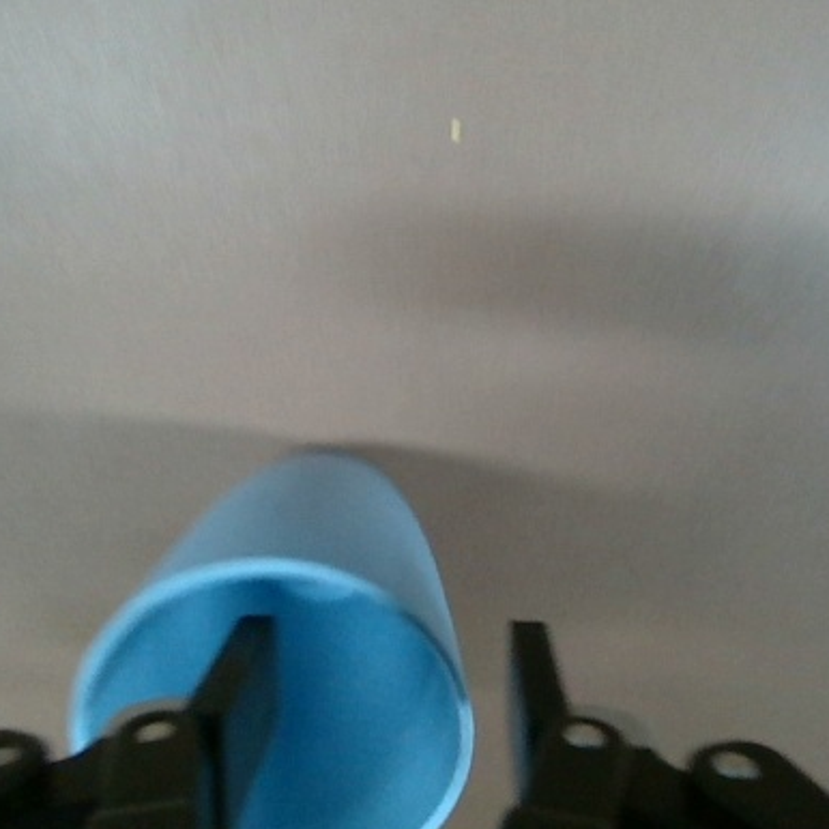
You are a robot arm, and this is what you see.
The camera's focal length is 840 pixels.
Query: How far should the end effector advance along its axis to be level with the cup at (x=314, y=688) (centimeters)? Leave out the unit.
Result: 6.1
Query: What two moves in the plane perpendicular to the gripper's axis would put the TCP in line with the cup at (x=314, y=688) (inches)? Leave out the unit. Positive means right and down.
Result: (-1.0, 1.0)
